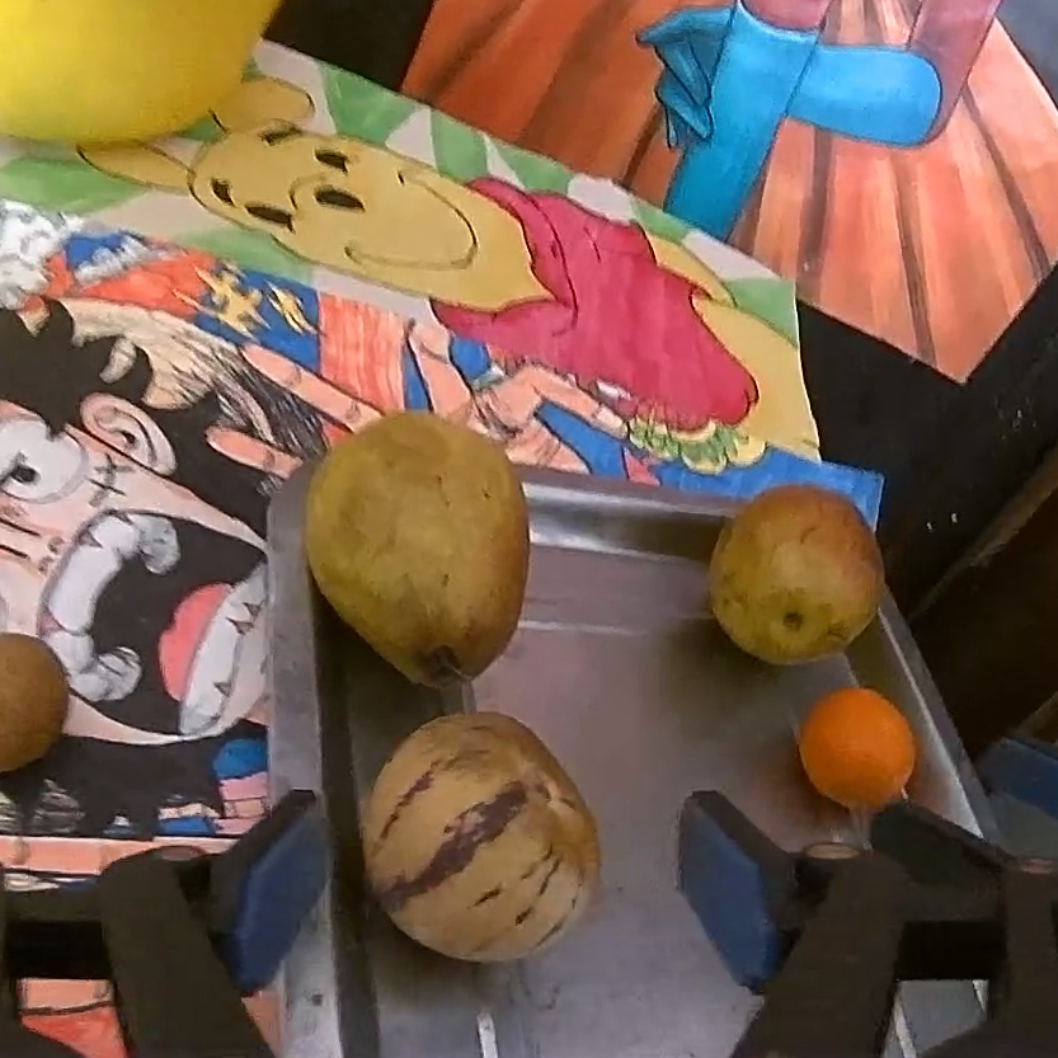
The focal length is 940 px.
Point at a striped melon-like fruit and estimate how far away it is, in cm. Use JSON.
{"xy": [484, 838], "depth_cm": 16.4}
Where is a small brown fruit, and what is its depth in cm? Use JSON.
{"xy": [4, 705], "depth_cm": 16.6}
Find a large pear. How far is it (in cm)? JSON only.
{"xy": [421, 545], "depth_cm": 20.8}
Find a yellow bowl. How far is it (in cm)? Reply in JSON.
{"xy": [90, 43], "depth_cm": 29.1}
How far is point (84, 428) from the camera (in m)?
0.251
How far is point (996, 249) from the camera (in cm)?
74.3
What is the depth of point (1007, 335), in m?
0.803
